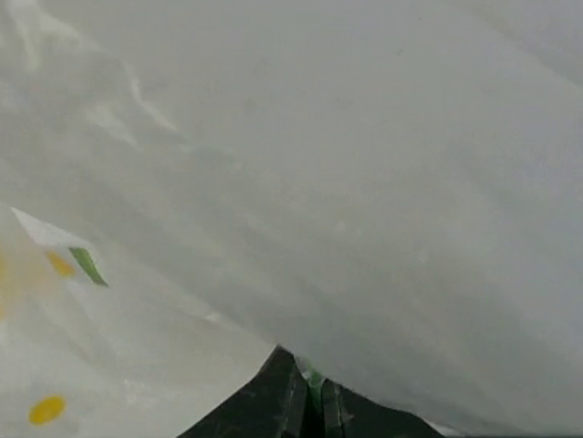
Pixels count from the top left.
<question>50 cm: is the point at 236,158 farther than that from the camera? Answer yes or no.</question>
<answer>no</answer>
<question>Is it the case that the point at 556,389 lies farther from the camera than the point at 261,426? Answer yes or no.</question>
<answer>yes</answer>
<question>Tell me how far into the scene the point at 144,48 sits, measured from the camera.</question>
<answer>I'd estimate 28 cm.</answer>
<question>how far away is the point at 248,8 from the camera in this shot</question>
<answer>The point at 248,8 sits about 27 cm away.</answer>
